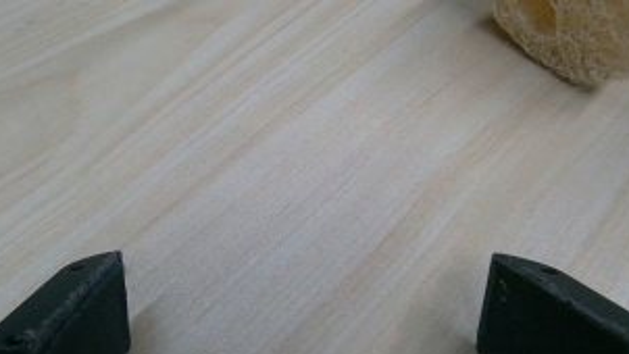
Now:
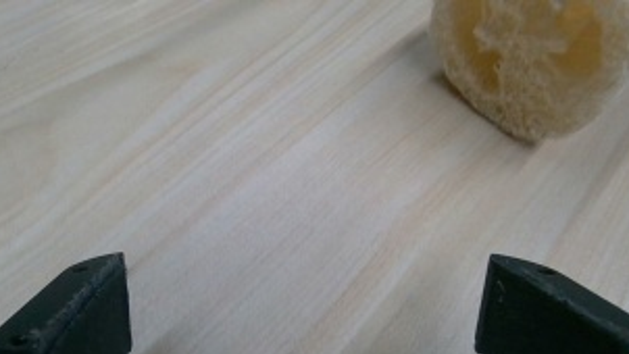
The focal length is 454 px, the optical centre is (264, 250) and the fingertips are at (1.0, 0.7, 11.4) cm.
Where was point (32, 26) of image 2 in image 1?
out of view
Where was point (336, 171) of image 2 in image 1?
[372, 120]
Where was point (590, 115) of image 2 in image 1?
out of view
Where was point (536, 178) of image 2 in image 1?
[596, 125]
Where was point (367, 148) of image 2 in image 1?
[406, 96]
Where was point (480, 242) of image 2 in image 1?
[532, 193]
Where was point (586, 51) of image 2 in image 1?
out of view
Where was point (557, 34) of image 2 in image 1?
out of view
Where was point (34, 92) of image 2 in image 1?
[60, 45]
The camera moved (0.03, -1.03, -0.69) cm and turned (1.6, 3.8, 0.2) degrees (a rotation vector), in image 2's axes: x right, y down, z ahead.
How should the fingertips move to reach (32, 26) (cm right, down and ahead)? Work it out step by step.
Match in image 1: out of view, so can't triangulate
Depth by eye: about 17.3 cm
Right of the camera: about -9.0 cm
Down from the camera: about -8.7 cm
From the fingertips = (right, down, depth) - fingertips = (-9.0, -8.7, 17.3) - (1.0, 0.7, 11.4) = (-10.0, -9.4, 5.9) cm
Would the fingertips close on that exact spot? no
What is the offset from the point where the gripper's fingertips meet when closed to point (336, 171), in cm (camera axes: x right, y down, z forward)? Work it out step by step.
Match in image 1: (372, 120)
Lens distortion: small
Without the rotation = (372, 120) rotated by (-1.6, -3.8, -0.2) degrees = (340, 135)
Shift in y = 135 - 171 = -36 px
Pixels from centre = 135 - 250 = -115 px
Depth = (focal length * move down - pixels from centre * move ahead) / shift = (454 * (-1.03) - (-115) * (-0.69)) / (-36) = (-467.62 - 79.35) / (-36) = -546.97 / (-36) = 15.2 cm
Right of the camera = (x - centre x) * depth / focal length = (336 - 264) * 15.2 / 454 = 2.4 cm
Down from the camera = (y - centre y) * depth / focal length = (171 - 250) * 15.2 / 454 = -2.6 cm
From the fingertips = (right, down, depth) - fingertips = (2.4, -2.6, 15.2) - (1.0, 0.7, 11.4) = (1.4, -3.3, 3.8) cm
Would the fingertips close on that exact spot? no
